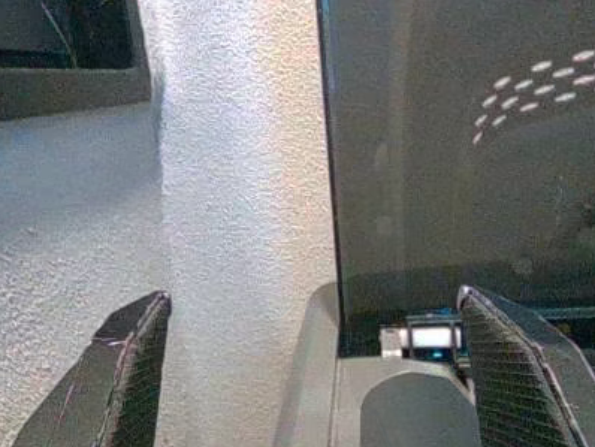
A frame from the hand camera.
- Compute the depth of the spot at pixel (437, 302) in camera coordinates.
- Roughly 35.3 cm.
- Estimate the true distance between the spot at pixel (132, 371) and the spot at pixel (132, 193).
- Roughly 36.1 cm.
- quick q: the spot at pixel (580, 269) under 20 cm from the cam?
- No.
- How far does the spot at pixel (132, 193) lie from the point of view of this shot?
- Roughly 43.0 cm.
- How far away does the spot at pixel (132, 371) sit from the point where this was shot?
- Roughly 8.4 cm.
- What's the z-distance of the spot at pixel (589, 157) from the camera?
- Roughly 33.2 cm.
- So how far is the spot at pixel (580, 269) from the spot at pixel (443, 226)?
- Roughly 7.7 cm.
